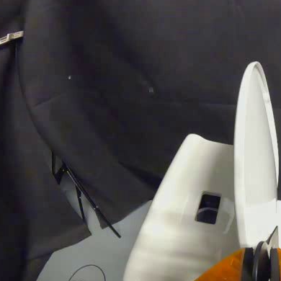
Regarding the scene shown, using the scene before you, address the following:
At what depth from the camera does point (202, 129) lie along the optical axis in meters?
0.70

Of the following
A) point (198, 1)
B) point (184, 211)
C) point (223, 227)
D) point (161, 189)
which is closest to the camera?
point (223, 227)

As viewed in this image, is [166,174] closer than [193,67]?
Yes

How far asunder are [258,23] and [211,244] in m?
0.55

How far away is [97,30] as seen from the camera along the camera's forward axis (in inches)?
23.87

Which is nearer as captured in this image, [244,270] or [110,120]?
[244,270]

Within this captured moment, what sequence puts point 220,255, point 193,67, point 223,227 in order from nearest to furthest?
point 220,255
point 223,227
point 193,67

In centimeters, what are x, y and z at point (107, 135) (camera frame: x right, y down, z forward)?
(-12.1, -2.0, 83.5)

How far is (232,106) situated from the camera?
0.62 metres

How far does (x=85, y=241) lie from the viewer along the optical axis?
1.05 meters

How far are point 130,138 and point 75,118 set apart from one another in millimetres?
215

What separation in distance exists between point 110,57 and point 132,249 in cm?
55.1

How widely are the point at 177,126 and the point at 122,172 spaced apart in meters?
0.35

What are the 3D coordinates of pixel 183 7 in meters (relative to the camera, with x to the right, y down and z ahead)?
(0.057, -0.372, 0.501)

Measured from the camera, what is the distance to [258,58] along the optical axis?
513 millimetres

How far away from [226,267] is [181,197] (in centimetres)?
29.5

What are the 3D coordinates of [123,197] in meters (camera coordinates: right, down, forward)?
(-0.086, 0.268, 1.011)

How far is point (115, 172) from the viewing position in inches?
37.12

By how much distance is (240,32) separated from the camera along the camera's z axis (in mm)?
490

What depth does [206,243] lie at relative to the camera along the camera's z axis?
1.018 ft

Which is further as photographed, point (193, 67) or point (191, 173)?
point (193, 67)

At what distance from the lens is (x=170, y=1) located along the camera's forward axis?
0.50 m

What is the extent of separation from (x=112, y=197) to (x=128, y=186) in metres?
0.09
